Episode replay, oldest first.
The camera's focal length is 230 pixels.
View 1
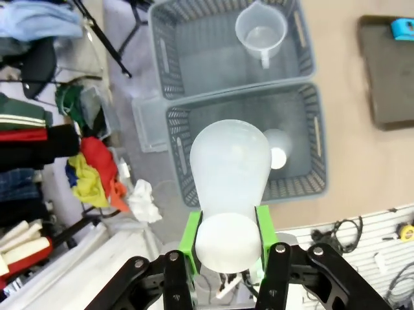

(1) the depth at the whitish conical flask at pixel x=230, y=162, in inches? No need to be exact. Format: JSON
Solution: {"answer_in": 7}
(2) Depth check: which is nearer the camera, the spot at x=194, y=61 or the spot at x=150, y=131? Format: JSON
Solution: {"answer": "spot at x=194, y=61"}
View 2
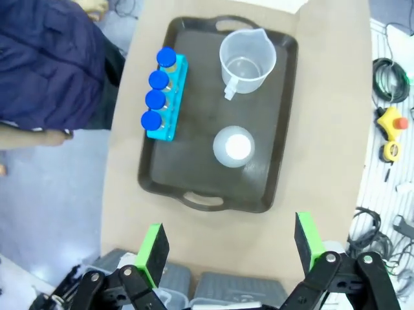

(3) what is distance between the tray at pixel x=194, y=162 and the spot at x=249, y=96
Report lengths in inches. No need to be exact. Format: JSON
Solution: {"answer_in": 7}
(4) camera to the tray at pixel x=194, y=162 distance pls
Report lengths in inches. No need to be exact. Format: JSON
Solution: {"answer_in": 19}
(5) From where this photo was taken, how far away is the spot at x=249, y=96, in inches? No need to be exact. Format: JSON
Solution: {"answer_in": 19}
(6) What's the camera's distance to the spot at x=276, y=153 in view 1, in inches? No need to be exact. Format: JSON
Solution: {"answer_in": 16}
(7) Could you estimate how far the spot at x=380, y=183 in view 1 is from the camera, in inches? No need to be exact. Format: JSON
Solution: {"answer_in": 20}
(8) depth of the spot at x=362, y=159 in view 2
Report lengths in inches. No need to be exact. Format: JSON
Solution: {"answer_in": 19}
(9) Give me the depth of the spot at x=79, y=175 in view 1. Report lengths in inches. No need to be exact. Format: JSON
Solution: {"answer_in": 58}
